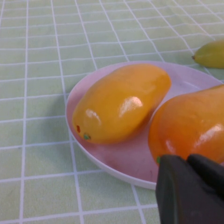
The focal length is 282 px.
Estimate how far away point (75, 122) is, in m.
0.261
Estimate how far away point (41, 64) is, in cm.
39.6
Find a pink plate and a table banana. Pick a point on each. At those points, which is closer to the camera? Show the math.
Pink plate: pixel (112, 161), depth ~ 26.5 cm
Table banana: pixel (211, 53), depth ~ 36.2 cm
Compare the depths: 26.5 < 36.2
Answer: pink plate
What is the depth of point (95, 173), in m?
0.259
